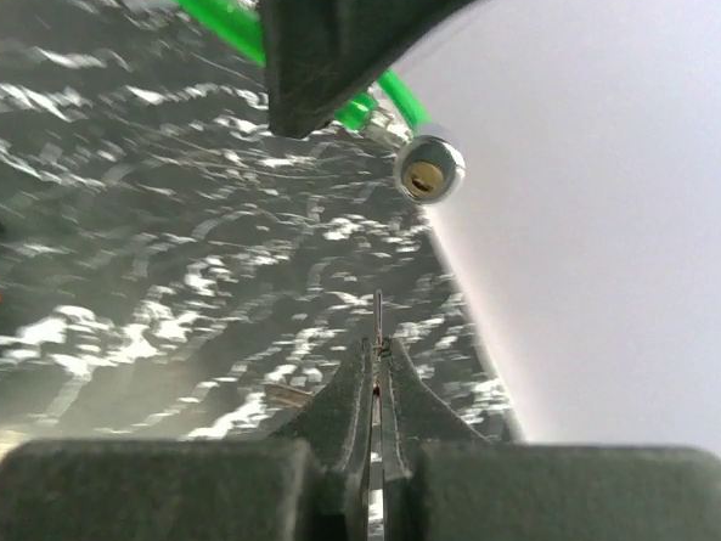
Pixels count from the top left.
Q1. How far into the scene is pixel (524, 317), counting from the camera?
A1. 75 cm

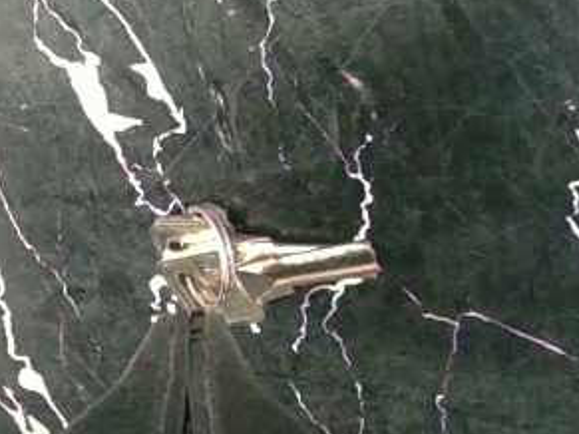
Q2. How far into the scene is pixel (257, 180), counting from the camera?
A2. 15 cm

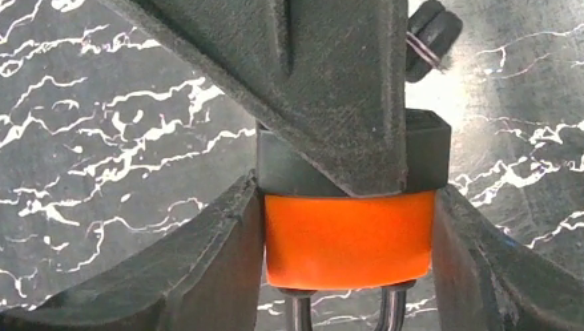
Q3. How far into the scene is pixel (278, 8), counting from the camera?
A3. 10 cm

